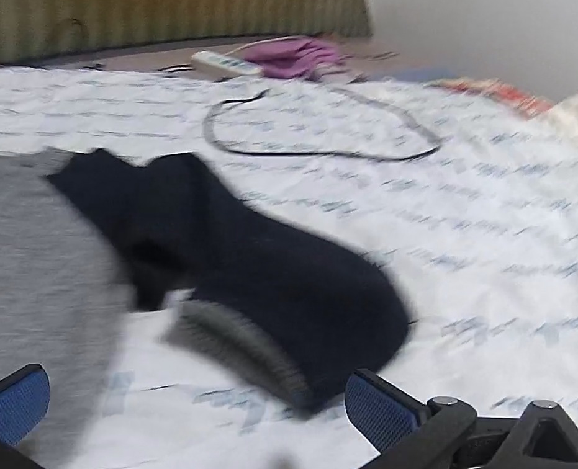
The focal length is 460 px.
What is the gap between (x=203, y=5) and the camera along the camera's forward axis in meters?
1.345

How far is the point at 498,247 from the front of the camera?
1.192 feet

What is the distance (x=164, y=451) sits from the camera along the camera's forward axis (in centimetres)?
17.3

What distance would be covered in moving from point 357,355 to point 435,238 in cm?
17.4

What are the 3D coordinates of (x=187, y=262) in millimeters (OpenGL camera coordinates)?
(-59, -16, -264)

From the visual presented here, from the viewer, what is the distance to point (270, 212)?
35.8 cm

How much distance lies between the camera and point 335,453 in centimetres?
18.4

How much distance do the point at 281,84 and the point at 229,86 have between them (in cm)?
8.7

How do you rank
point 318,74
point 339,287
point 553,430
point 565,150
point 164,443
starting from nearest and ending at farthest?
point 553,430 < point 164,443 < point 339,287 < point 565,150 < point 318,74

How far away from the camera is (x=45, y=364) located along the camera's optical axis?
19.4 centimetres

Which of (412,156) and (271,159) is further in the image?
(412,156)

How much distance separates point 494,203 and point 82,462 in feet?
1.408

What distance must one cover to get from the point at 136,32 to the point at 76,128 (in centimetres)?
89.1

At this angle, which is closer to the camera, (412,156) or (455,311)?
(455,311)

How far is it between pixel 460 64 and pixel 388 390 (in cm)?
208.5

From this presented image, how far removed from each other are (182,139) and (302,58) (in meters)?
0.626

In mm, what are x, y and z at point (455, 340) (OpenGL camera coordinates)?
(101, -60, -258)

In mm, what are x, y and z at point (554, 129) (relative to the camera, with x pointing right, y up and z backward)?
(462, 181, -683)

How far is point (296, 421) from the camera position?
0.649ft

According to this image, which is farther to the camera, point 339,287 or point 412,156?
point 412,156

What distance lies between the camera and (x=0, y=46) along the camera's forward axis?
91.3cm

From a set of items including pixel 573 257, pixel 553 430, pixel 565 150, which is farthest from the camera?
pixel 565 150

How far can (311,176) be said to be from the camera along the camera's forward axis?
42.7 centimetres
